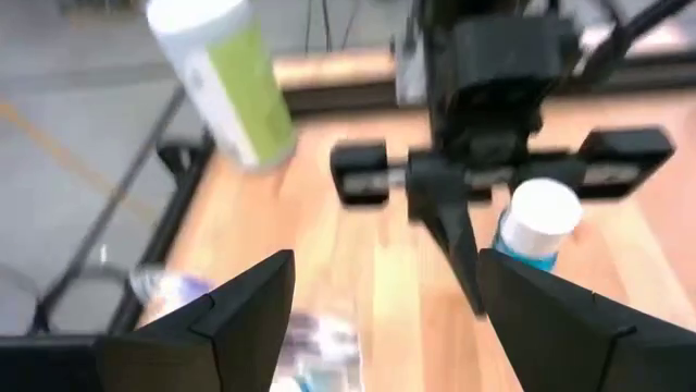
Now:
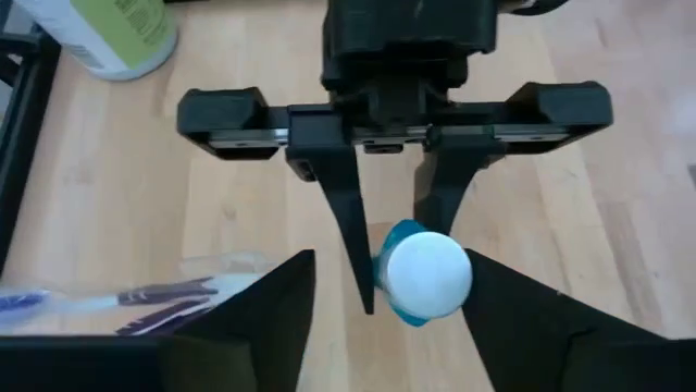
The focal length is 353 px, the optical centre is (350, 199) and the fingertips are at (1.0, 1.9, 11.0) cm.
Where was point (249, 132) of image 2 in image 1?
[376, 173]
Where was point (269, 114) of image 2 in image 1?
[388, 163]
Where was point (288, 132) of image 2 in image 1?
[407, 170]
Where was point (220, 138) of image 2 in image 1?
[352, 181]
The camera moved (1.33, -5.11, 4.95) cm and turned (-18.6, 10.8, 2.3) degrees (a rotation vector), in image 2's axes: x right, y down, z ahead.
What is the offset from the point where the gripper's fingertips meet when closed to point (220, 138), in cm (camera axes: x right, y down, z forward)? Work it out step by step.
In image 1: (352, 181)
Lens distortion: small
Corrected for the turn = (352, 181) rotated by (18.6, -10.8, -2.3) degrees = (278, 59)
Disparity in y = 59 - 138 = -79 px
Pixels from centre = 59 - 199 = -140 px
Depth = (focal length · move down - pixels from centre · move ahead) / disparity = (353 · (-5.11) - (-140) · 4.95) / (-79) = (-1803.83 - (-693)) / (-79) = -1110.83 / (-79) = 14.1 cm
Right of the camera = (x - centre x) · depth / focal length = (220 - 350) · 14.1 / 353 = -5.2 cm
Down from the camera = (y - centre y) · depth / focal length = (138 - 199) · 14.1 / 353 = -2.4 cm
Offset = (right, down, depth) - fingertips = (-5.2, -2.4, 14.1) - (1.0, 1.9, 11.0) = (-6.2, -4.3, 3.1) cm
Between the fingers? no
